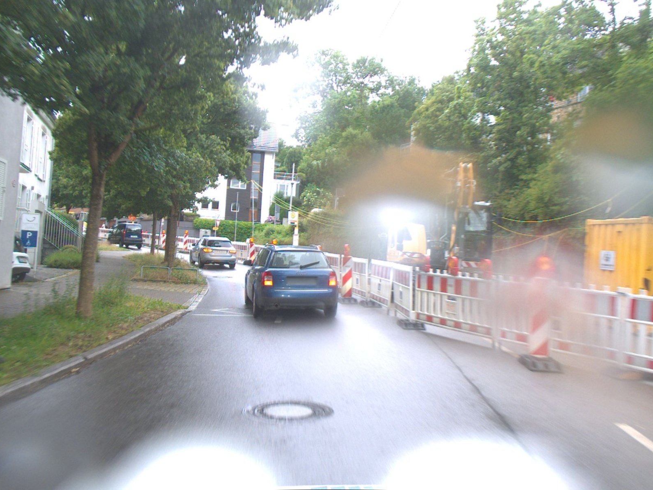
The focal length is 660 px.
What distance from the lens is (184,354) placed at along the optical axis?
9.06m

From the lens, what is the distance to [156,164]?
12.3 meters

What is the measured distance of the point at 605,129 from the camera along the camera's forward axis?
19.2m

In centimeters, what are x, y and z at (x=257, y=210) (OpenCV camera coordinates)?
(-767, -366, 7346)

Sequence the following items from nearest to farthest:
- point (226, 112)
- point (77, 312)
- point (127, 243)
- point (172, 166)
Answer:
point (77, 312), point (172, 166), point (226, 112), point (127, 243)

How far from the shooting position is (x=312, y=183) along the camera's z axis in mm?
77186

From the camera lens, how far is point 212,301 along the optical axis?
1669 centimetres

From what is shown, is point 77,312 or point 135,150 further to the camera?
point 135,150

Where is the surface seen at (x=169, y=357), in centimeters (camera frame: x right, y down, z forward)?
(-207, 142, 875)

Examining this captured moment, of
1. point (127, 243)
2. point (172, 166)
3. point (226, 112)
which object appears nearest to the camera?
point (172, 166)

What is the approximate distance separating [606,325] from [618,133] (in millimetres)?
7004

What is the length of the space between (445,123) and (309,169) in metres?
48.1

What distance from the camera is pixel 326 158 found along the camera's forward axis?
3000 inches

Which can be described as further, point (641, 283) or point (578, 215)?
point (578, 215)

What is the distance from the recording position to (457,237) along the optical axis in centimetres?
1721

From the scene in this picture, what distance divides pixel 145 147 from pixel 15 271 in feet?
19.9

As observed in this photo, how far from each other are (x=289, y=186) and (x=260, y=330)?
214 ft

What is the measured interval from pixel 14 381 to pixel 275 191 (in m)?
69.9

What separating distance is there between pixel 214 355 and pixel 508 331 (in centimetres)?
456

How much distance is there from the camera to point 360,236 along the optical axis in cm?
4254

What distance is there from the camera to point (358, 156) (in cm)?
7977

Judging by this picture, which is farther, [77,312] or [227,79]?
[227,79]

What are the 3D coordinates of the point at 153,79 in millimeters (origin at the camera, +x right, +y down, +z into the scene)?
(-2646, -2412, 10071)
